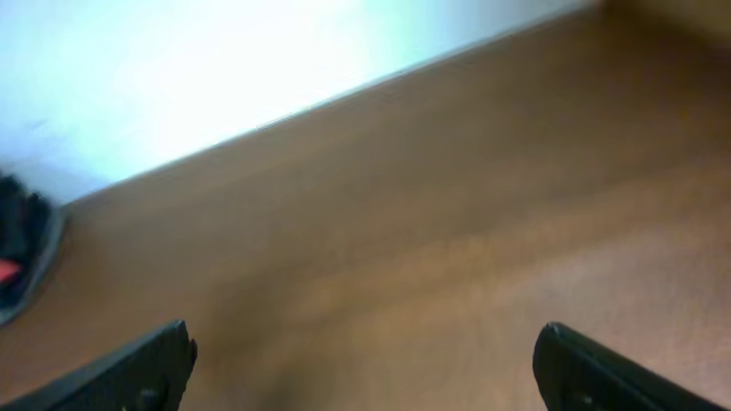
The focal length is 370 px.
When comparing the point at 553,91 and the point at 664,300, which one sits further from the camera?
the point at 553,91

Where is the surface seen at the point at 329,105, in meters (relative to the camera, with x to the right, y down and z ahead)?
(-0.065, -0.198, 0.742)

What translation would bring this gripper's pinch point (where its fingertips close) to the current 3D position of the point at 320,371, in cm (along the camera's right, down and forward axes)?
(-4.4, 14.3, 29.8)

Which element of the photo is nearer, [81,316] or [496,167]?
[496,167]

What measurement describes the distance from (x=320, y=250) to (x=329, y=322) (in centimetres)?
10.7

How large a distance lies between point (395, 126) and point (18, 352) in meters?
0.68

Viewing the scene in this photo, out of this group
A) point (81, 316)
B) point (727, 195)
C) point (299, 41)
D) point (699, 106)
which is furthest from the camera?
point (299, 41)

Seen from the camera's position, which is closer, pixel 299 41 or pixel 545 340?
pixel 545 340

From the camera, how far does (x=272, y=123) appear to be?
76.5cm

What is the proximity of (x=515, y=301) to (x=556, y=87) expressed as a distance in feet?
1.23

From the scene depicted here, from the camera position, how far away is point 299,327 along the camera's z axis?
0.44 meters

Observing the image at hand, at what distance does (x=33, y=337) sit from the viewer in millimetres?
563

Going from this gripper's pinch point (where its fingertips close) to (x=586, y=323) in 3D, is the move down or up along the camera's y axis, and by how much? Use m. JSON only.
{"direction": "down", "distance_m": 0.077}

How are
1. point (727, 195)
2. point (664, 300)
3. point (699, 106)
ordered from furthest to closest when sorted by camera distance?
point (699, 106) → point (727, 195) → point (664, 300)

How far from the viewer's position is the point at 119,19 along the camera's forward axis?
1.937 ft

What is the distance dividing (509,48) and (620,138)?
11.77 inches

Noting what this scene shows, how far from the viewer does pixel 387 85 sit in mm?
728

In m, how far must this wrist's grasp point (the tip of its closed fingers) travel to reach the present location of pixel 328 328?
0.35

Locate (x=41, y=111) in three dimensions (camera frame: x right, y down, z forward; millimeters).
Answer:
(-581, -170, 665)

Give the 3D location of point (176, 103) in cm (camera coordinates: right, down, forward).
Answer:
(-35.4, -19.3, 70.2)

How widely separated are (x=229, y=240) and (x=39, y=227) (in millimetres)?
430

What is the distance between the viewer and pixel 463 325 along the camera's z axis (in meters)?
0.38

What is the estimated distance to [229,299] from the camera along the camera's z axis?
0.49 m

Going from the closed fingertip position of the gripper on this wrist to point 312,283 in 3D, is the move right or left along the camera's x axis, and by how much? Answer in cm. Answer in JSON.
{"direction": "left", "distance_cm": 6.3}

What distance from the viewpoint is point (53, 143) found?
2.334ft

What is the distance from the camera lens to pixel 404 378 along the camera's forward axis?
36.3 cm

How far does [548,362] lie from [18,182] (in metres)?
0.99
